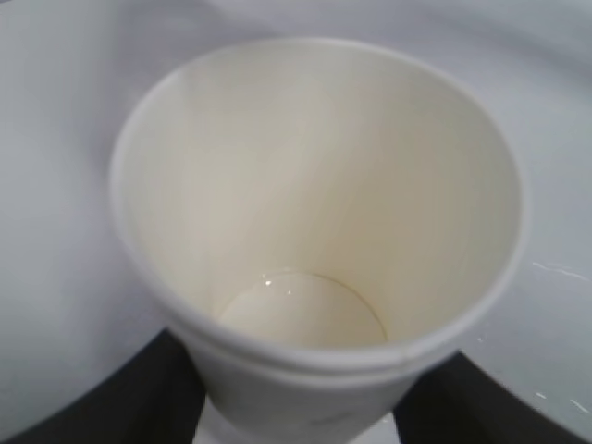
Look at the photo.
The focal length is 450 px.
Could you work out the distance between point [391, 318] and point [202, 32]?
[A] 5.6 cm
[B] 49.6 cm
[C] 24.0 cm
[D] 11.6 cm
C

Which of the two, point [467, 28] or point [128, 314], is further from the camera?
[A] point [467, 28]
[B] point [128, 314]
A

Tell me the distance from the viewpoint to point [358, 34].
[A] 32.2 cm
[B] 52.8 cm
A

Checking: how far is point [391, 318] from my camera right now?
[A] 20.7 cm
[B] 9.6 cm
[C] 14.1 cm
C

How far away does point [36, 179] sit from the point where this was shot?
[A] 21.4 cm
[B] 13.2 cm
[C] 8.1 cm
A

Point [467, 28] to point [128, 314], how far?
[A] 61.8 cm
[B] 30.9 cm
B

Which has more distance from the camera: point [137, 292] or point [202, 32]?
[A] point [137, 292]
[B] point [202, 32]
B

